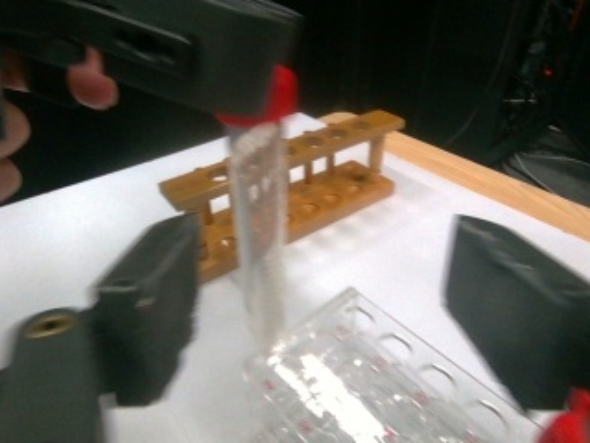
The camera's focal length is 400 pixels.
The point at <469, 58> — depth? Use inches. 54.5 in
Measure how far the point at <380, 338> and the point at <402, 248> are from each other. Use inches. 6.9 in
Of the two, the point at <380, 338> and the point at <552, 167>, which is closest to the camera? the point at <380, 338>
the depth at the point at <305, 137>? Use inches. 14.3 in
